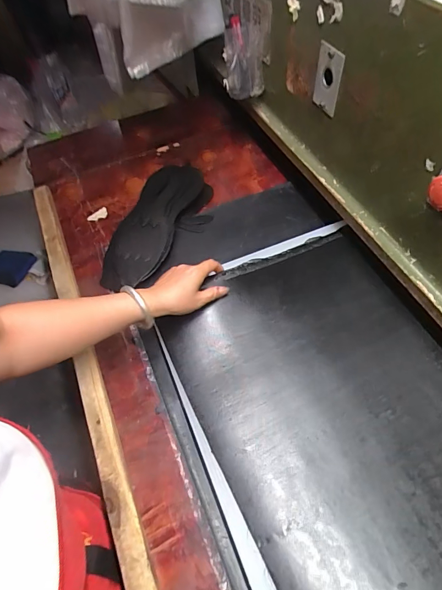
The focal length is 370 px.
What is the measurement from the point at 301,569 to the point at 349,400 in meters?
0.20

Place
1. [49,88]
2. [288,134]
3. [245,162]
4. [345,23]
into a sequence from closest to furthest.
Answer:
[345,23]
[288,134]
[245,162]
[49,88]

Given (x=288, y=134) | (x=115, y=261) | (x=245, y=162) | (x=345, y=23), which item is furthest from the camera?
(x=245, y=162)

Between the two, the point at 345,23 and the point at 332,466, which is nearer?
the point at 332,466

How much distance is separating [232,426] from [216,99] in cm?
84.3

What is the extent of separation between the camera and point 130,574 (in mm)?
410

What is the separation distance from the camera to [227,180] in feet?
2.67

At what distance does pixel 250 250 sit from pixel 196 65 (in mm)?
555

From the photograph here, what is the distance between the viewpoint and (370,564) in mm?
389

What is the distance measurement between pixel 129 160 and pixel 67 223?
0.22 m

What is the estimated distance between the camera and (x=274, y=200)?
753 mm

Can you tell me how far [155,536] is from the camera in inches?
17.62

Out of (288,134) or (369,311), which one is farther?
(288,134)

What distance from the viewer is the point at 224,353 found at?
55.1 centimetres

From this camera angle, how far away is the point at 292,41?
63.7cm

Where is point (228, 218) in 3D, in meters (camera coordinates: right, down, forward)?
(0.015, -0.148, 0.732)

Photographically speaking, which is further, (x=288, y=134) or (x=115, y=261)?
(x=288, y=134)

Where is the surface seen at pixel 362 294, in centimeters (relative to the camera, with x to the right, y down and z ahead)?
(22.2, -0.1, 58.8)

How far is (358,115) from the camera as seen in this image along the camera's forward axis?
561 mm

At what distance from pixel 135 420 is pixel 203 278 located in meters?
0.23

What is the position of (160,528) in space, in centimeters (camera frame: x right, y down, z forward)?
(-7.4, 28.4, 45.2)

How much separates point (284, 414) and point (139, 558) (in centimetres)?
23.7

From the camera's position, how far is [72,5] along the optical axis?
2.236 feet
